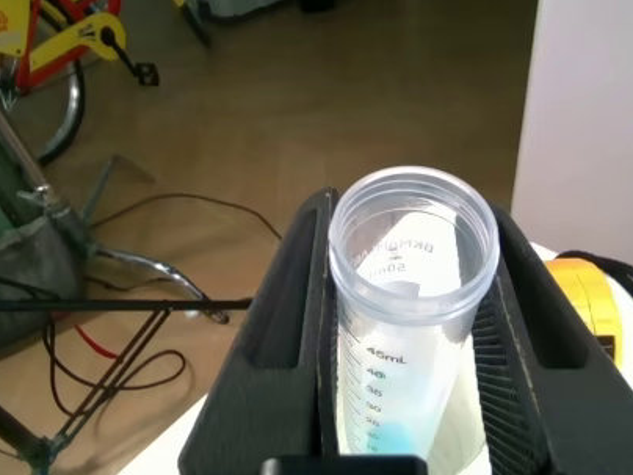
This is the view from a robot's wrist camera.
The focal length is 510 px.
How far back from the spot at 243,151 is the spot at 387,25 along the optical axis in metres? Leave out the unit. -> 0.58
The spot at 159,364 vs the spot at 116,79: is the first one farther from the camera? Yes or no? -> No.
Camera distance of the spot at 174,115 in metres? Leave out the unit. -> 2.14
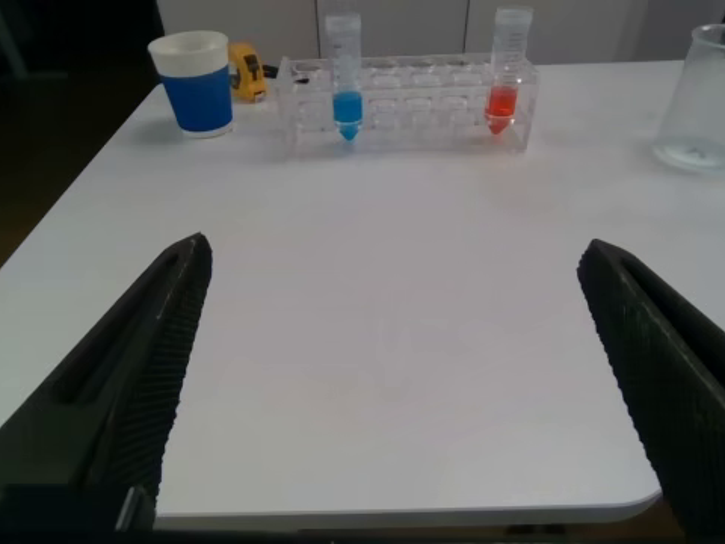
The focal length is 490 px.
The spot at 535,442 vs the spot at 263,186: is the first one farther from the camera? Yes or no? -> No.
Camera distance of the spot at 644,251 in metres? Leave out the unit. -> 0.35
